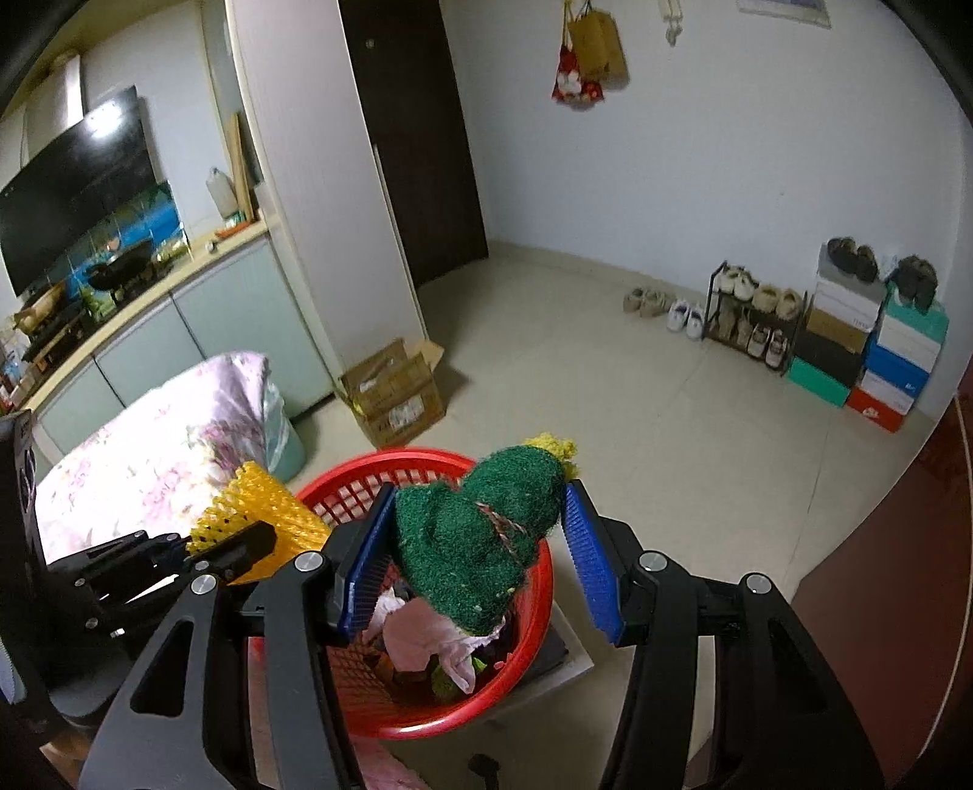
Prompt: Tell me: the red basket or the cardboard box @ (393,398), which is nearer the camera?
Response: the red basket

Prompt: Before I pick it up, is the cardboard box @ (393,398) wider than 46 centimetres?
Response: no

